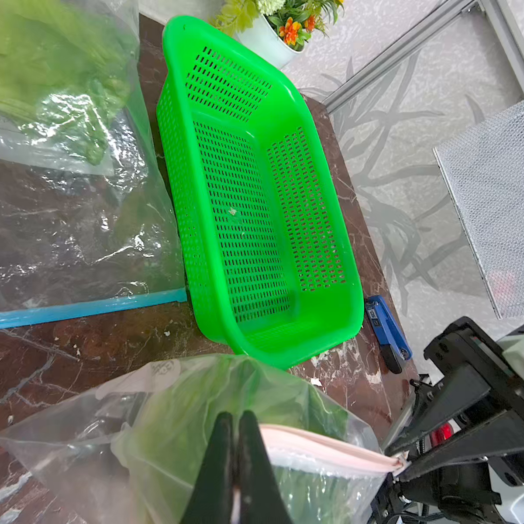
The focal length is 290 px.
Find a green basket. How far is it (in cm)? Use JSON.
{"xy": [269, 263], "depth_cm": 45.1}
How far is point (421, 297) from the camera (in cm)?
74.7
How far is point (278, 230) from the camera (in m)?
0.489
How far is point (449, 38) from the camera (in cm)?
65.4
